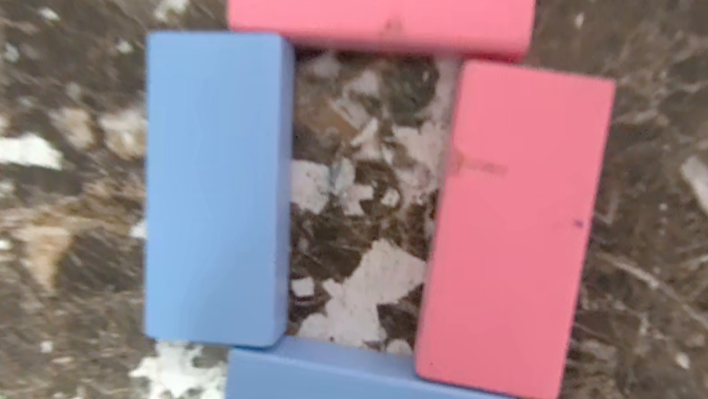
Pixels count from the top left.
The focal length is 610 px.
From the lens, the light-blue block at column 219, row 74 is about 12.3 cm away.
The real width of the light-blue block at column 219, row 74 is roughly 3.0 cm.
